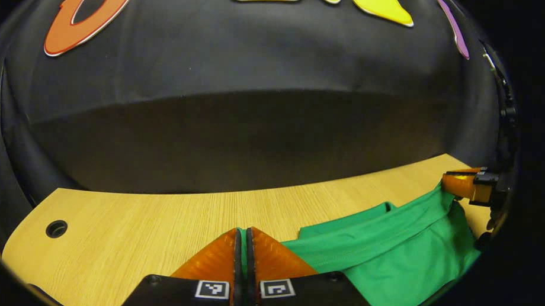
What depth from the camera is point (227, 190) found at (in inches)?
10.25

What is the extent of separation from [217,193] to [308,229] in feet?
0.457

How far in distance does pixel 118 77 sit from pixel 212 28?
13.7cm

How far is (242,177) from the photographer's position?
25.3cm

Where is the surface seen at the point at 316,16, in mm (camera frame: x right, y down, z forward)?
(66, -197, 178)

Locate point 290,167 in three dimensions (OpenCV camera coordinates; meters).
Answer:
(0.025, 0.023, 0.260)

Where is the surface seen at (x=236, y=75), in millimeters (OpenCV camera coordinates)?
(-37, -96, 188)

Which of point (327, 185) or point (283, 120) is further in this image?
point (327, 185)

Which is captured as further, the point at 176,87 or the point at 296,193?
the point at 296,193

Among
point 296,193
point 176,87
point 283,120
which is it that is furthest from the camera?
point 296,193

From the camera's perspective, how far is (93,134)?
17.7 centimetres

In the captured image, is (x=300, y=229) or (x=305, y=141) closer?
(x=300, y=229)

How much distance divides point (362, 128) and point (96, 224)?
1.314ft

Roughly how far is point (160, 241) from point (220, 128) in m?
0.165

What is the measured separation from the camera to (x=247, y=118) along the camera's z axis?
0.213 meters

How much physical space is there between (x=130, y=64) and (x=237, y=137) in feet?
0.588

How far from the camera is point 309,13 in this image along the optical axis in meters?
0.176

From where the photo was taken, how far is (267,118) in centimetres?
21.7

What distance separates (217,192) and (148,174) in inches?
4.16

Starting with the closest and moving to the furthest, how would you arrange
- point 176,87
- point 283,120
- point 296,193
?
point 176,87 < point 283,120 < point 296,193

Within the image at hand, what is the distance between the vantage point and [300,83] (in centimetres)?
20.2

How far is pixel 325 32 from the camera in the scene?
18.6 cm

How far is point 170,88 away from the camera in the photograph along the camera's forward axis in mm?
179
